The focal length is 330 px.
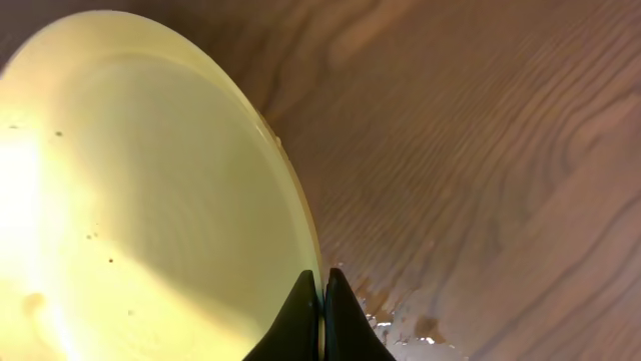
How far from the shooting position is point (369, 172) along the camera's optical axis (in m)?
0.228

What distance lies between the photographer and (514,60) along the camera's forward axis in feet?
0.829

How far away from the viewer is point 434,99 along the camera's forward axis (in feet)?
0.788

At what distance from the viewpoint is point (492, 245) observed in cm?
22.8

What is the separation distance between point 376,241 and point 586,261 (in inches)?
6.16

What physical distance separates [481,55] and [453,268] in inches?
6.40

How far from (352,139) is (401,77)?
61 millimetres

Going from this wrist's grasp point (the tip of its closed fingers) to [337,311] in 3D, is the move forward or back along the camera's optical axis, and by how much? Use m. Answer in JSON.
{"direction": "back", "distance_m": 0.027}

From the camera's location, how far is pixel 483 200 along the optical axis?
233 mm

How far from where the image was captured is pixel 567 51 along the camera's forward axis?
260 mm

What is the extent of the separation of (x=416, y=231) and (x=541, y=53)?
17.8 cm

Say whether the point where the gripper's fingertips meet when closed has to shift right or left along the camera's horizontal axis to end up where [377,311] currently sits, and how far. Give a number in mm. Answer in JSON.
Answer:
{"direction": "right", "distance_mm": 39}

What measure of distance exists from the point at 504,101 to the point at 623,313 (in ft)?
0.567

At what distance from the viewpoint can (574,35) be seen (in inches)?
10.34

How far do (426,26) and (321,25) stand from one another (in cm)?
8.2

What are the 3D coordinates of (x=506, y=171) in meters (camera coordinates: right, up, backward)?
(0.139, 0.005, -0.238)

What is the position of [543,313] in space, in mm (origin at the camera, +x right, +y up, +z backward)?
(158, -94, -225)

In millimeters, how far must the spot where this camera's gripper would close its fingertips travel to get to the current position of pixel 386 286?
135

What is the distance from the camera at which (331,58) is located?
0.236 meters

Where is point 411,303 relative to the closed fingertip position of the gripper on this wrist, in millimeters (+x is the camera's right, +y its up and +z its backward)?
(63, -48, -122)

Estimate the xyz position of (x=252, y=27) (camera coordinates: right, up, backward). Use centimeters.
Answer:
(-4.7, 10.9, -23.3)

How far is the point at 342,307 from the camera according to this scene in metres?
0.069
